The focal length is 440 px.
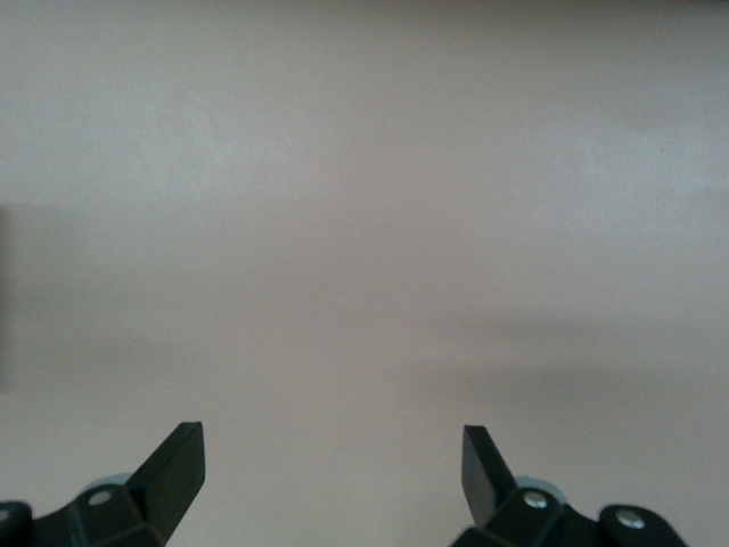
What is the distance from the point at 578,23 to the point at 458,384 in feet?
1.545

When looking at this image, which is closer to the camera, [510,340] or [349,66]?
[349,66]

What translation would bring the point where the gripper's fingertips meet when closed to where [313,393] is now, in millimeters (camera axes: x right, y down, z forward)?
(-61, 99, 425)

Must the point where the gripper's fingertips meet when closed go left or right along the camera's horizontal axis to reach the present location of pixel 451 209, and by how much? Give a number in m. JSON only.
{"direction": "right", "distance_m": 0.117}

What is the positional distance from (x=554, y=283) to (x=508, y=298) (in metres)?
0.061

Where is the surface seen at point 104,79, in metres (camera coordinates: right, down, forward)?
(-0.324, -0.241, 0.537)

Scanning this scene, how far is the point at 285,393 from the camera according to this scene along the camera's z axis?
59.0cm

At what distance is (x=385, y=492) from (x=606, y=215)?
1.545 feet

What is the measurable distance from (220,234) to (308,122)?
179mm

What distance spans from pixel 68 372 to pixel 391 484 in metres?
0.464

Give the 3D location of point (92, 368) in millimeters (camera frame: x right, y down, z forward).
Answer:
(-369, 126, 587)

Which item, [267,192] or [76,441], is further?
[76,441]

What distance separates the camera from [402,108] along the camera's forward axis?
0.539 metres

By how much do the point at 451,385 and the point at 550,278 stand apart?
190 mm

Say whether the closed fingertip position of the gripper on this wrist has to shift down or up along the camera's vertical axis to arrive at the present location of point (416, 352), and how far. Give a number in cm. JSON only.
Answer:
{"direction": "down", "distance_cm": 4.2}

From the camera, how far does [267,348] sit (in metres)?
0.581

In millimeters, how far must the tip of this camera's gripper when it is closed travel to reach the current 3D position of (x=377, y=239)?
412

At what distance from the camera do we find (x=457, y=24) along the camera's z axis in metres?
0.526

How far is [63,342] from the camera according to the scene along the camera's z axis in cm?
58.3

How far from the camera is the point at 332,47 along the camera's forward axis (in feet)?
1.740

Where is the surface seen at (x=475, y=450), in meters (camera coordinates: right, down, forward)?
(0.032, 0.052, 0.129)

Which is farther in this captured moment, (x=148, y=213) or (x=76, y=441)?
(x=76, y=441)

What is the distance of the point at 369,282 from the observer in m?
0.569

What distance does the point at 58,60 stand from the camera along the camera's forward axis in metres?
0.535

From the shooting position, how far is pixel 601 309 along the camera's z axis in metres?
0.571
